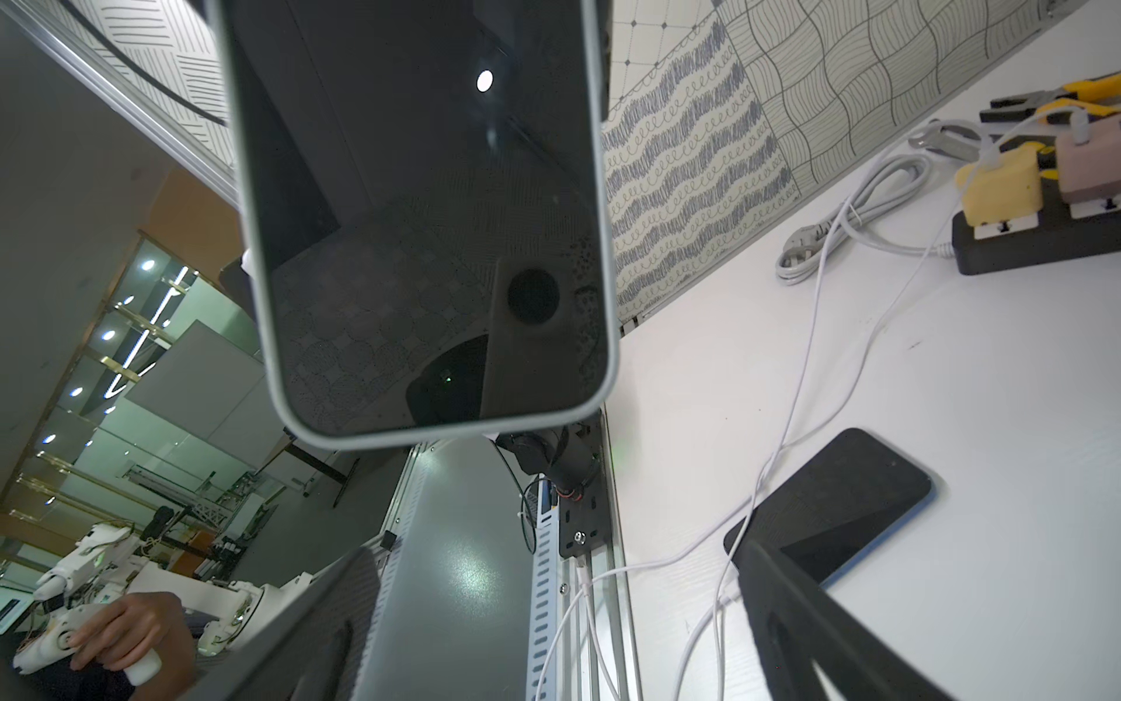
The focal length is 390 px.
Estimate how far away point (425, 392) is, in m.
0.08
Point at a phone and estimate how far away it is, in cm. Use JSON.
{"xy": [414, 118], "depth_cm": 7.7}
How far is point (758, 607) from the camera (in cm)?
8.9
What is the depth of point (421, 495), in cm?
82.1
